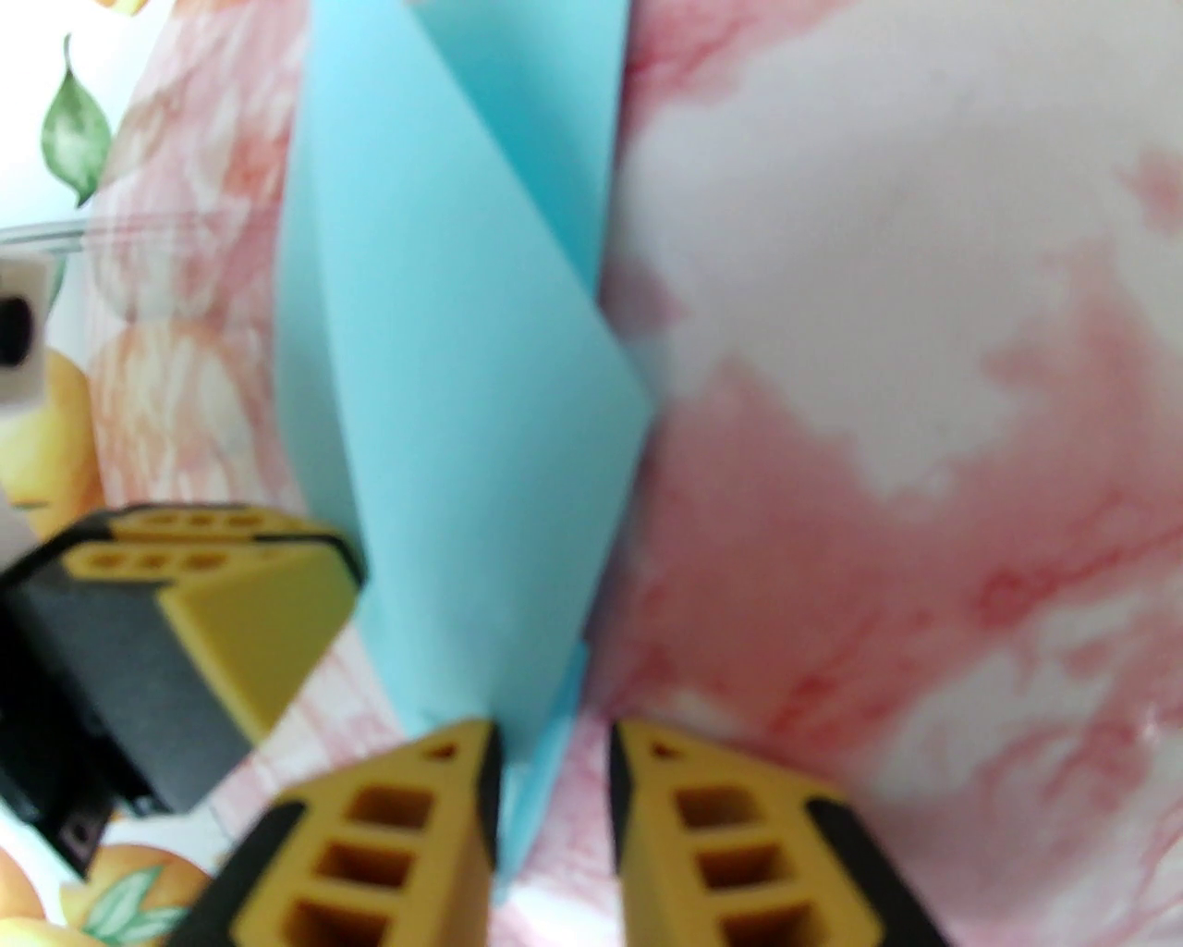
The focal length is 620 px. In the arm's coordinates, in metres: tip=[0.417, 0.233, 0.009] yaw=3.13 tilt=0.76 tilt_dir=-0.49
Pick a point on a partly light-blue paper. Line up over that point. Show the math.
Partly light-blue paper: at (511, 445)
Going straight down, the gripper lands at: (603, 737)
Error right in the image ~ -0.009 m
Error up in the image ~ 0.050 m
Image right, in the arm's axes = (cos(yaw), sin(yaw)) = (cos(3.13), sin(3.13)) = (-1.000, 0.012)
Image up, in the arm's axes = (-sin(yaw), cos(yaw)) = (-0.012, -1.000)
Move = error right * image right + error up * image up = -0.009 * (-1.000, 0.012) + 0.050 * (-0.012, -1.000) = (0.008, -0.050) m
Target = tip + move = (0.417, 0.233) + (0.008, -0.050) = (0.425, 0.183) m
Length of the move = sqrt(0.008**2 + (-0.050)**2) = 0.051 m
Already lined up (within 0.02 m)? 0.051 >= 0.02, so no
